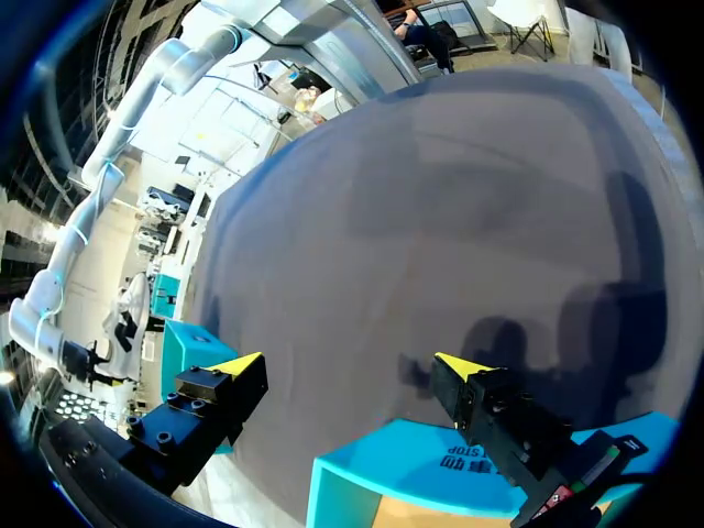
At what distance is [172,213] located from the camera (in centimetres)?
319.6

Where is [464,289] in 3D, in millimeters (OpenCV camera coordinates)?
(131, 23, 243)

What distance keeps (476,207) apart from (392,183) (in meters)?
0.15

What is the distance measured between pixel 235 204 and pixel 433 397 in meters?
0.88

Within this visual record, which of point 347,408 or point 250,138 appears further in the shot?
point 250,138

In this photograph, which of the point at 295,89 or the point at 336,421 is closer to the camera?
the point at 336,421

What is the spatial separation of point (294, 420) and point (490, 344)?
0.33 meters

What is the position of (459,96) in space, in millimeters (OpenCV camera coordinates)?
(209, -333, 318)

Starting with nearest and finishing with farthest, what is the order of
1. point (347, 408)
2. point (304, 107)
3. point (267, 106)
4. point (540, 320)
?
point (540, 320)
point (347, 408)
point (304, 107)
point (267, 106)

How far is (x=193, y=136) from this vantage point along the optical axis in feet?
8.89

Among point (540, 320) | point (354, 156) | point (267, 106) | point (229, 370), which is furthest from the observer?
point (267, 106)

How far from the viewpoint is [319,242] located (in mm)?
416

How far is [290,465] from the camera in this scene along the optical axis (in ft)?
0.99

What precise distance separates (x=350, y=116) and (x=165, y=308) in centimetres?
155.7

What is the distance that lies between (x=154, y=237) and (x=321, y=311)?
6450 mm

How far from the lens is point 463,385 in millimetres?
68

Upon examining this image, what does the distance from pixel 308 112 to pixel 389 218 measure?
8.077 ft

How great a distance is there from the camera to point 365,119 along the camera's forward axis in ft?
1.50

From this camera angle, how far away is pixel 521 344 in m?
0.18

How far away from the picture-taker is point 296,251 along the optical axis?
45.1 centimetres

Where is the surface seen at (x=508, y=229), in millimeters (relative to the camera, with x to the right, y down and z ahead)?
(187, -47, 226)

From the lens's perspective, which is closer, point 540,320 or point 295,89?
point 540,320

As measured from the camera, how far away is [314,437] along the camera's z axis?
0.30 metres
